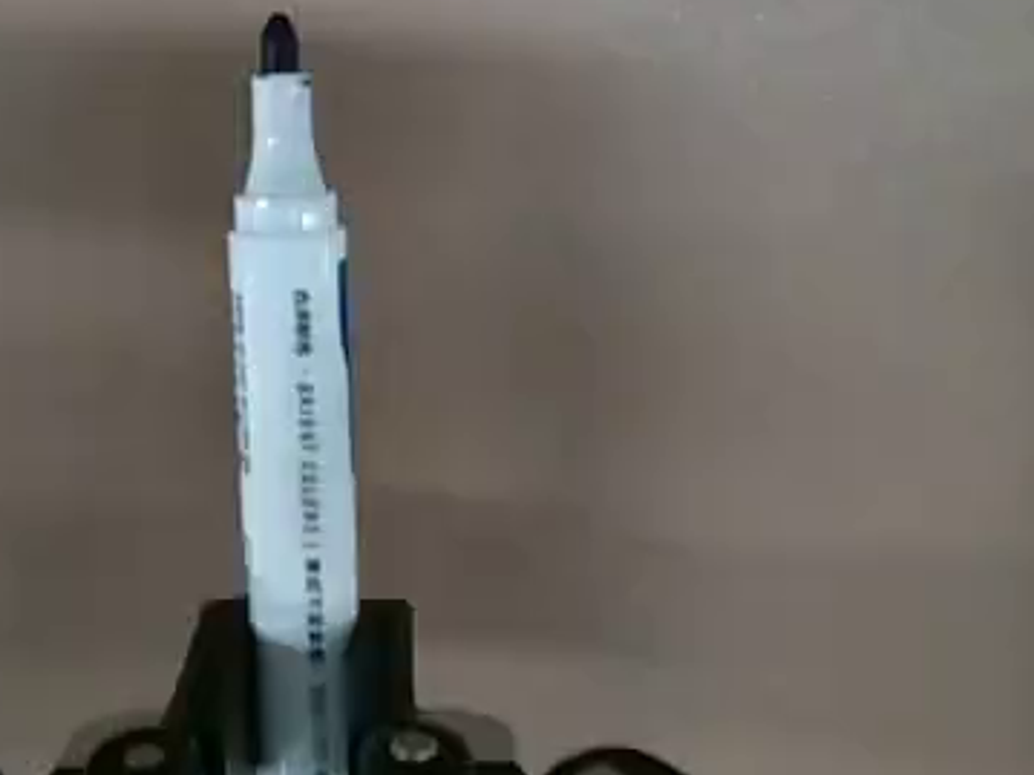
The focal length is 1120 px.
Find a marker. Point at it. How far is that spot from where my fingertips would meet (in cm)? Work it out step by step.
Where the fingertips would meet: pixel (314, 649), depth ≈ 15.6 cm
Marker: pixel (286, 237), depth ≈ 13.3 cm
Ahead = object depth − fingertip depth = 13.3 − 15.6 = -2.3 cm
Right of the fingertips ≈ -0.2 cm
Down from the fingertips ≈ -5.7 cm
Total distance = √(ahead² + right² + down²) = √((-2.3)² + (-0.2)² + (-5.7)²) = 6.1 cm
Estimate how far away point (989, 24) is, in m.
0.174
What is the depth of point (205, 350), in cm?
19.3
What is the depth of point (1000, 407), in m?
0.184
